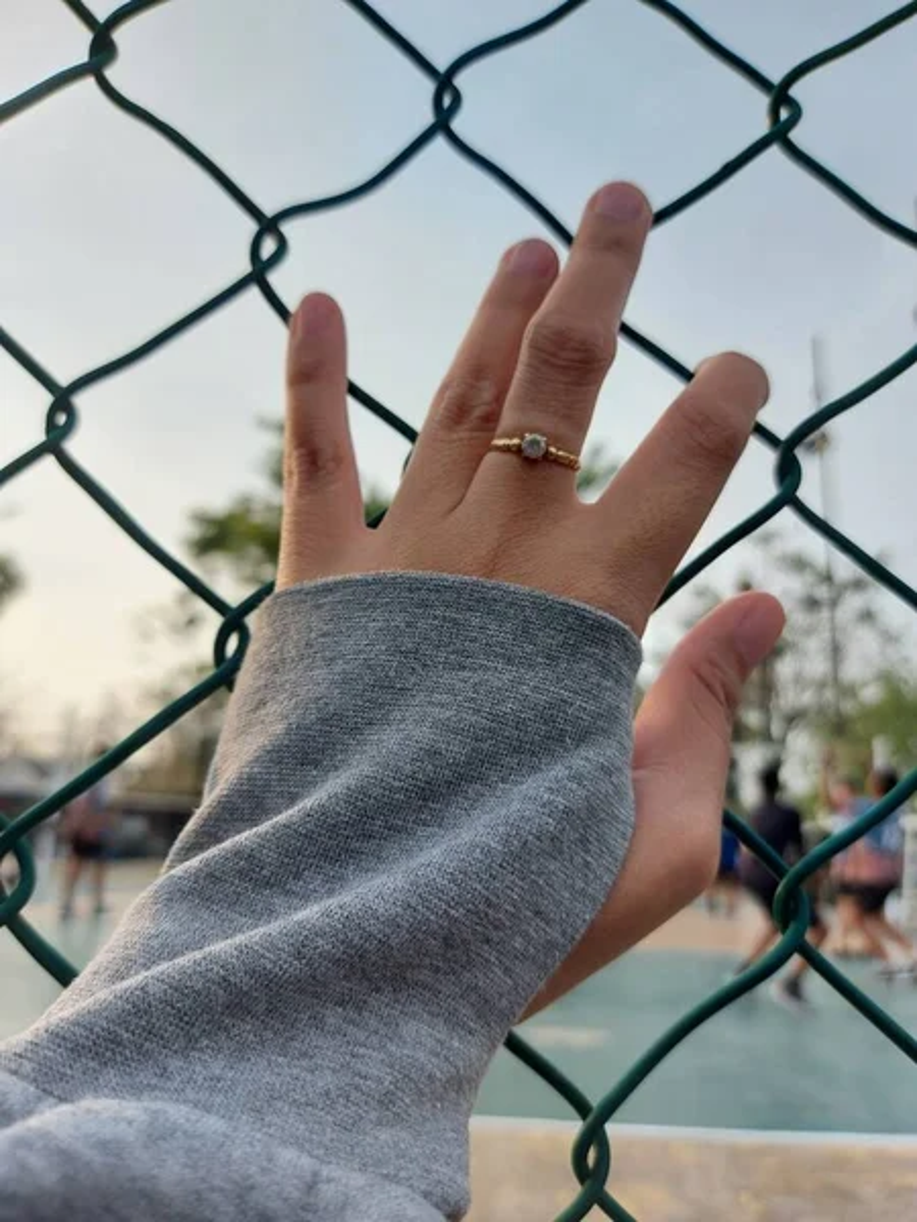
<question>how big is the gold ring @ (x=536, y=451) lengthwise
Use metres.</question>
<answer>Tip to tip, the gold ring @ (x=536, y=451) measures about 0.019 metres.</answer>
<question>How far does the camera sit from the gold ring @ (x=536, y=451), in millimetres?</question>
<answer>The camera is separated from the gold ring @ (x=536, y=451) by 373 millimetres.</answer>
